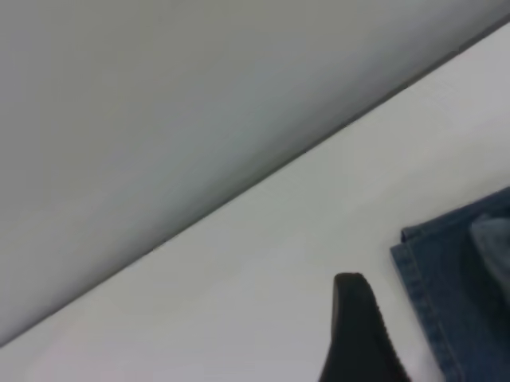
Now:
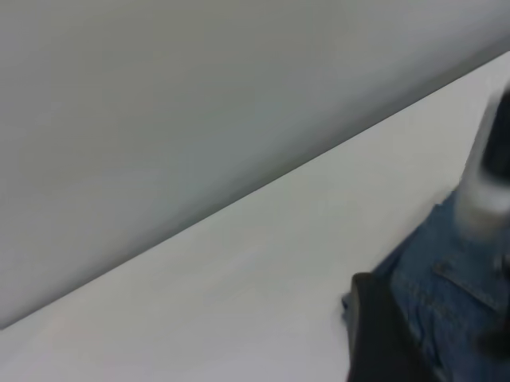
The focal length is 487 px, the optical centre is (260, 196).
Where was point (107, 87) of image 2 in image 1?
[36, 19]
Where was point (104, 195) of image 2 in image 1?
[83, 176]
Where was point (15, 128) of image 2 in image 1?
out of view
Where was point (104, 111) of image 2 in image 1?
[44, 58]
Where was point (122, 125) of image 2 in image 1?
[80, 77]
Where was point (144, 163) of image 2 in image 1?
[130, 127]
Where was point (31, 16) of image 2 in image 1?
out of view
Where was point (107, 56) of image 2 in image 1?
out of view
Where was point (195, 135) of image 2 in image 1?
[197, 79]
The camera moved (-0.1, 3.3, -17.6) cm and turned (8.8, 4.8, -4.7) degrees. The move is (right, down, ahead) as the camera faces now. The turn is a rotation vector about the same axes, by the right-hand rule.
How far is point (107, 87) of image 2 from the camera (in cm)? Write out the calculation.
Match in image 1: (36, 19)
Lens distortion: small
Without the rotation = (36, 19) rotated by (-8.8, -4.8, 4.7) degrees = (9, 75)
Parallax in x = 9 - 107 = -98 px
Pixels from centre = 9 - 260 = -251 px
Depth = (focal length * move right - pixels from centre * move ahead) / parallax = (487 * (-0.1) - (-251) * (-17.6)) / (-98) = (-48.7 - 4417.6) / (-98) = -4466.3 / (-98) = 45.6 cm
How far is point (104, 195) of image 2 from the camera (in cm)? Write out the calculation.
Match in image 1: (83, 176)
Lens distortion: small
Without the rotation = (83, 176) rotated by (-8.8, -4.8, 4.7) degrees = (34, 235)
Parallax in x = 34 - 104 = -70 px
Pixels from centre = 34 - 260 = -226 px
Depth = (focal length * move right - pixels from centre * move ahead) / parallax = (487 * (-0.1) - (-226) * (-17.6)) / (-70) = (-48.7 - 3977.6) / (-70) = -4026.3 / (-70) = 57.5 cm
